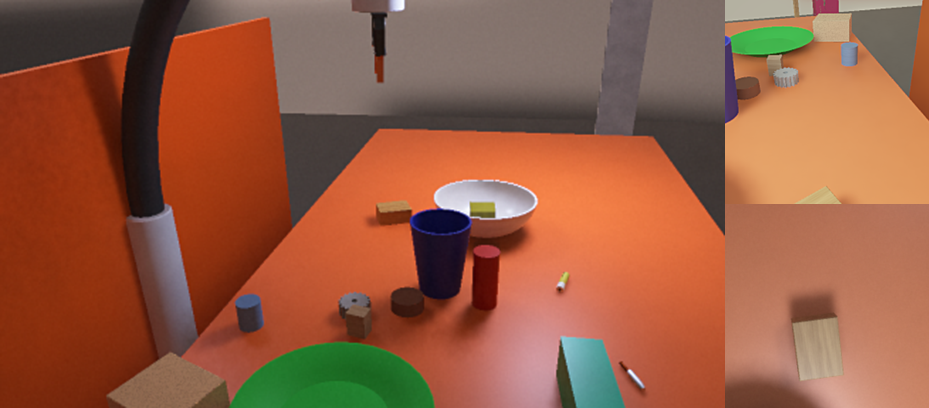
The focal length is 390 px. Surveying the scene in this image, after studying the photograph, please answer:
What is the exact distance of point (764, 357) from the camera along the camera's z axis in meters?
0.404

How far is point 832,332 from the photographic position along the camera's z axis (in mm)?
382

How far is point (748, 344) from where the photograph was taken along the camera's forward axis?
0.401 m

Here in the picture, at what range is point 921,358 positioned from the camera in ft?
1.400

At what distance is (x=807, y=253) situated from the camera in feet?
1.301

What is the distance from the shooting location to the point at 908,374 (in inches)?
16.82

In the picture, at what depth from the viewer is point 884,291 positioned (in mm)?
412
